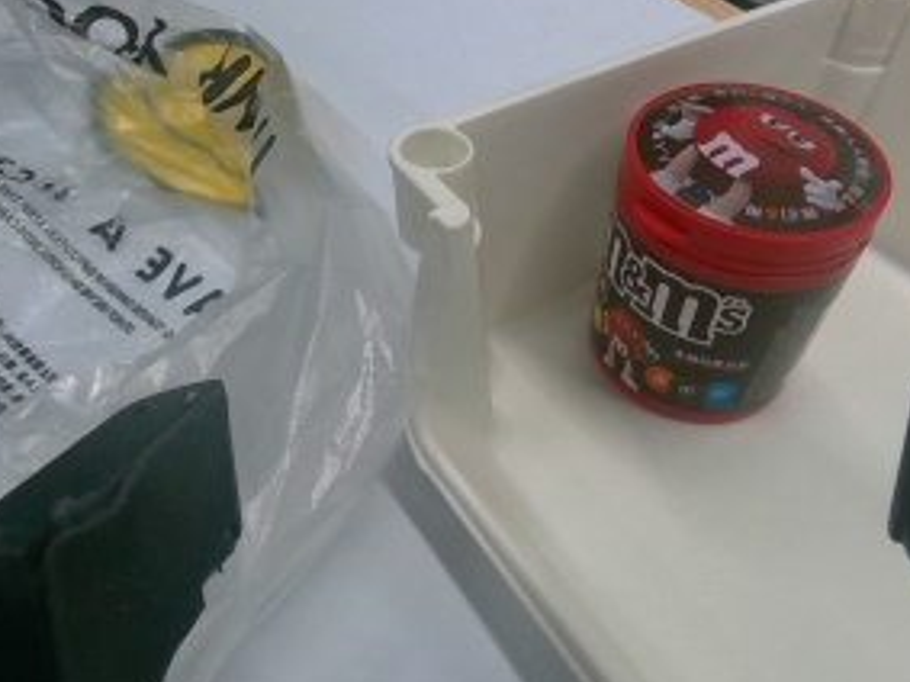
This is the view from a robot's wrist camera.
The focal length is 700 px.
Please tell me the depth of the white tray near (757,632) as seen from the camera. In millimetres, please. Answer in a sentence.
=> Relative to the camera, the white tray near (757,632) sits at a depth of 171 millimetres.
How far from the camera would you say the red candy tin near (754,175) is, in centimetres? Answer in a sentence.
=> The camera sees the red candy tin near (754,175) at a depth of 16.1 centimetres.
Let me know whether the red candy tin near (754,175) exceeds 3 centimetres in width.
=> yep
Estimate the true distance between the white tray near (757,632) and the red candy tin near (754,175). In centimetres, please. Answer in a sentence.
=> The distance from the white tray near (757,632) to the red candy tin near (754,175) is 11.0 centimetres.
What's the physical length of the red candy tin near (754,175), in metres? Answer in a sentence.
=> The estimated length of the red candy tin near (754,175) is 0.093 metres.
